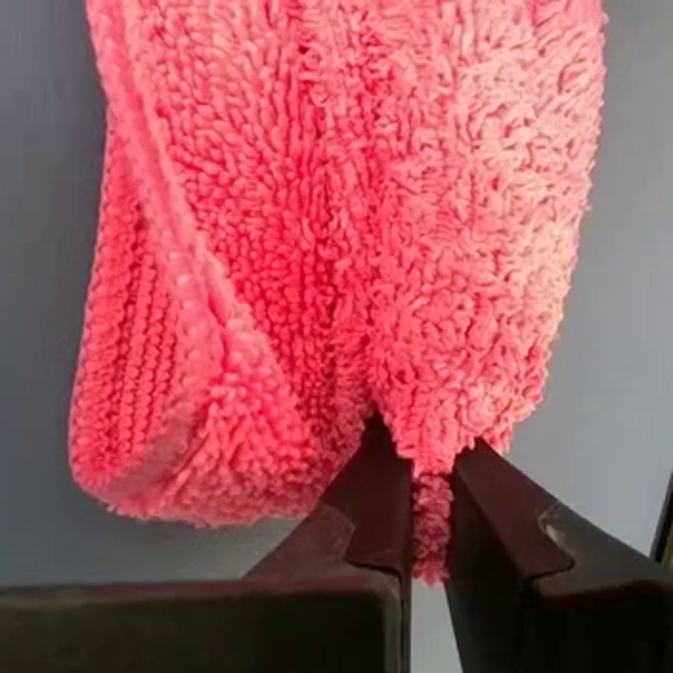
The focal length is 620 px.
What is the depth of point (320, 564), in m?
0.06
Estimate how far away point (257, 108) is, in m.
0.09
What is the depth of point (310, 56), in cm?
9.4
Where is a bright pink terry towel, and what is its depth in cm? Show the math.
Pixel: (352, 134)
Endpoints: (94, 270), (566, 289)
Size in the image = sqrt((566 - 94)**2 + (289 - 270)**2) = 472 px
Physical size ~ 7.1 cm
Depth = focal length * physical size / size in the image = 620 * 7.1 / 472 = 9.3 cm
